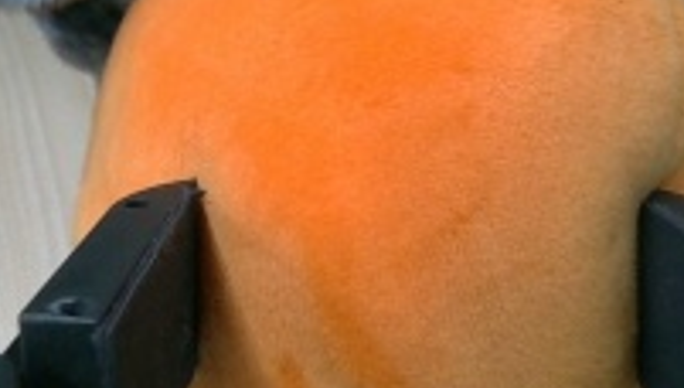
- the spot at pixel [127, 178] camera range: 10.3 centimetres.
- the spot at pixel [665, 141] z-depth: 9.1 centimetres.
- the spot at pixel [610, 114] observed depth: 8.6 centimetres.
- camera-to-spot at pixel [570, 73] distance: 8.5 centimetres.
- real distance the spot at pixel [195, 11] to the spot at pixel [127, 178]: 2.5 centimetres.
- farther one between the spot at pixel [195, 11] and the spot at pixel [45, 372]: The spot at pixel [195, 11].
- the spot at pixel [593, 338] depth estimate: 8.6 centimetres.
